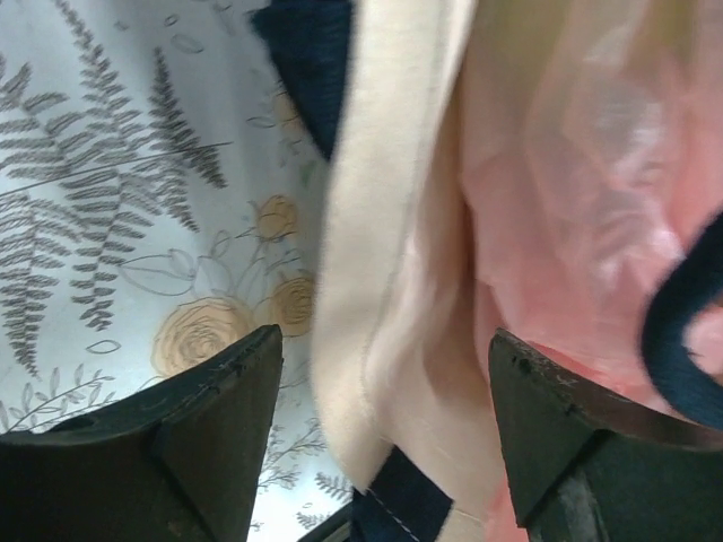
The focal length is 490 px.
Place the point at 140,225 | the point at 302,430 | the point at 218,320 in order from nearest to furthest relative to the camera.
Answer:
the point at 140,225 → the point at 218,320 → the point at 302,430

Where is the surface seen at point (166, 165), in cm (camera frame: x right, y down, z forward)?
(-6.6, -3.6, 17.0)

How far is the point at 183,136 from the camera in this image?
17.2 cm

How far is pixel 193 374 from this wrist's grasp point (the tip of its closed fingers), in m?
0.061

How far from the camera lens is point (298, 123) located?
19.8 centimetres

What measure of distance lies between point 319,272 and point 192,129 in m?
0.078

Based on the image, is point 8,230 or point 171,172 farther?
point 171,172

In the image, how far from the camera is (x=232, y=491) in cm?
10.6

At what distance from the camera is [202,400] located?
9.0 centimetres

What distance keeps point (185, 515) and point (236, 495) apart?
0.091 feet

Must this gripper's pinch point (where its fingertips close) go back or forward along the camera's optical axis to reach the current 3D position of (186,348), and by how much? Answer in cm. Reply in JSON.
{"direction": "forward", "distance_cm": 3.5}

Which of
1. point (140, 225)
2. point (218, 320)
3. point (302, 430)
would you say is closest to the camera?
point (140, 225)

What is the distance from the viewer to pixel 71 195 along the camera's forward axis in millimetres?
154

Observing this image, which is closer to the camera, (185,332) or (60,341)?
(60,341)

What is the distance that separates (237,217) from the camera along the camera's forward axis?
188 mm

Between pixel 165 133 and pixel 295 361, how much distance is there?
0.106 metres

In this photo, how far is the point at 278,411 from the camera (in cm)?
21.5

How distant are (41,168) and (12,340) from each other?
52 mm

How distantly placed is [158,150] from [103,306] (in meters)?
0.055

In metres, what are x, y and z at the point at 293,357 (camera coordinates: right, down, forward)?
(-0.030, 0.038, 0.215)

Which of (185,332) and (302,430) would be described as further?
(302,430)

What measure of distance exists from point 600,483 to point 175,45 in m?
0.173

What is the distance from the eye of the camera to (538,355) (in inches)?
4.52

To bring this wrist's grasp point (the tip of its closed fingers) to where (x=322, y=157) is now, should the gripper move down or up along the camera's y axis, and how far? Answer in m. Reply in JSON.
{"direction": "up", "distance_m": 0.068}

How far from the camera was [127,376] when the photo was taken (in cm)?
17.3

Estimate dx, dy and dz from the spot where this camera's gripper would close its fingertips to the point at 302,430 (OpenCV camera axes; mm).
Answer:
(-33, 53, 76)

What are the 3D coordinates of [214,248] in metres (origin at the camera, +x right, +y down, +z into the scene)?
(-0.055, -0.008, 0.185)
